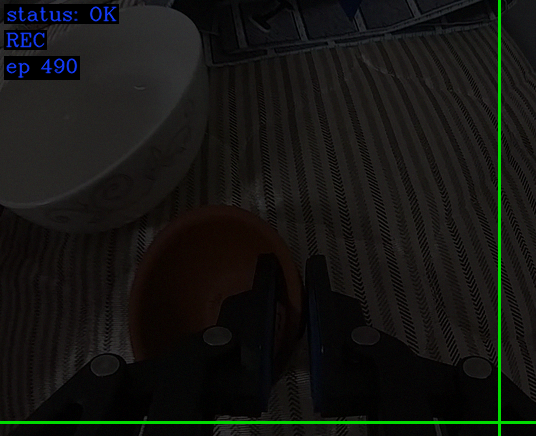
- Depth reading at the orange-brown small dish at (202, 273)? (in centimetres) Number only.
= 12.8
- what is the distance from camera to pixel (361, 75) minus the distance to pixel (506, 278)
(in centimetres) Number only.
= 6.1
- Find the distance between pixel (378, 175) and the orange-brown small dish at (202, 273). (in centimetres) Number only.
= 9.1
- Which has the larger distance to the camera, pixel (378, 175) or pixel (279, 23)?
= pixel (279, 23)
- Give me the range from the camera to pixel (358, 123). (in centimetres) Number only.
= 17.7
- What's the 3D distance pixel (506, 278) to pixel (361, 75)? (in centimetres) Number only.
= 13.5
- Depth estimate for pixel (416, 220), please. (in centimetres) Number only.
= 15.0
